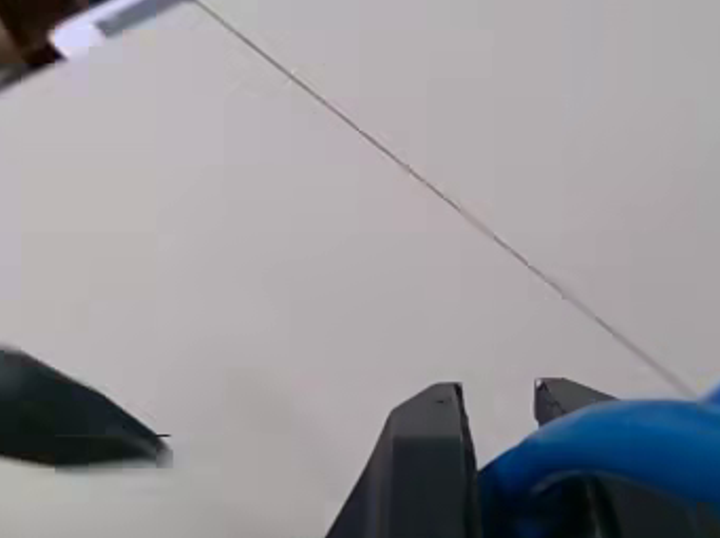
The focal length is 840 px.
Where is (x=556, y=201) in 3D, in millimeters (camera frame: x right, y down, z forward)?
(100, -34, 424)

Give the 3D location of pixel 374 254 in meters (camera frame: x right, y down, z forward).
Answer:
(0.009, -0.007, 0.438)

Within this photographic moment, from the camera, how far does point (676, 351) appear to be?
33.1 centimetres

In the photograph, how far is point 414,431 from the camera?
80mm

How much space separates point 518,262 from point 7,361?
25.7 cm

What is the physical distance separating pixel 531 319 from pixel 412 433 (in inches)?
11.77

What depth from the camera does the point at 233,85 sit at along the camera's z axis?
0.631 meters

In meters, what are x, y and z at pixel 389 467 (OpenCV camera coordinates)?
(0.003, 0.018, 0.074)

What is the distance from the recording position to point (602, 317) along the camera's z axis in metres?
0.357

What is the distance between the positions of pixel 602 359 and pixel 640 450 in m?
0.296

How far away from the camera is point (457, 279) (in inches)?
15.91

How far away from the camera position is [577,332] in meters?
0.355

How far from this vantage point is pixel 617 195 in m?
0.413

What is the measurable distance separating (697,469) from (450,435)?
2.9 centimetres

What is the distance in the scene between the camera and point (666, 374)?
32.4 centimetres

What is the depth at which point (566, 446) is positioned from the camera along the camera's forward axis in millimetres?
63
